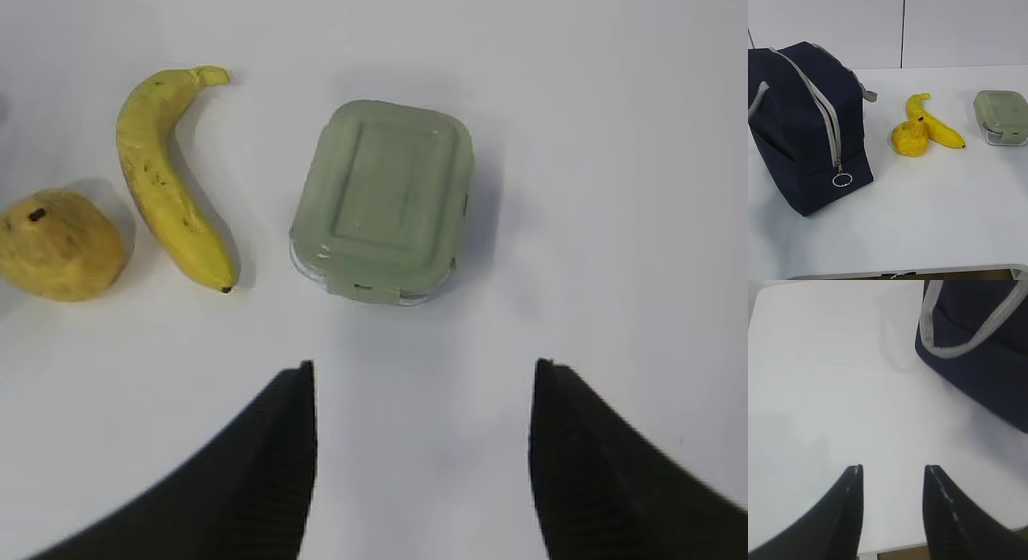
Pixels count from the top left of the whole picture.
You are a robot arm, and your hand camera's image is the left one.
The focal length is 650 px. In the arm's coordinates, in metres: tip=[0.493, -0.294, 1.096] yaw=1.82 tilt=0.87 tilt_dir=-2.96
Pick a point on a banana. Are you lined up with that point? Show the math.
Banana: pixel (173, 173)
Where the gripper would land, going straight down: (376, 527)
Gap right in the image ~ -0.141 m
Gap up in the image ~ 0.224 m
Image right, in the arm's axes = (cos(yaw), sin(yaw)) = (cos(1.82), sin(1.82)) = (-0.247, 0.969)
Image up, in the arm's axes = (-sin(yaw), cos(yaw)) = (-0.969, -0.247)
Move = gap right * image right + gap up * image up = -0.141 * (-0.247, 0.969) + 0.224 * (-0.969, -0.247) = (-0.182, -0.192) m
New position = tip + move = (0.493, -0.294) + (-0.182, -0.192) = (0.311, -0.486) m
Length of the move = sqrt((-0.182)**2 + (-0.192)**2) = 0.265 m
Lined up (within 0.02 m)? 0.265 >= 0.02, so no
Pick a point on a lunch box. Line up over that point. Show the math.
Lunch box: pixel (383, 196)
Where the gripper would land, going straight down: (376, 527)
Gap right in the image ~ 0.000 m
Gap up in the image ~ 0.193 m
Image right, in the arm's axes = (cos(yaw), sin(yaw)) = (cos(1.82), sin(1.82)) = (-0.247, 0.969)
Image up, in the arm's axes = (-sin(yaw), cos(yaw)) = (-0.969, -0.247)
Move = gap right * image right + gap up * image up = 0.000 * (-0.247, 0.969) + 0.193 * (-0.969, -0.247) = (-0.187, -0.048) m
New position = tip + move = (0.493, -0.294) + (-0.187, -0.048) = (0.306, -0.342) m
Length of the move = sqrt((-0.187)**2 + (-0.048)**2) = 0.193 m
Lined up already (within 0.02 m)? 0.193 >= 0.02, so no
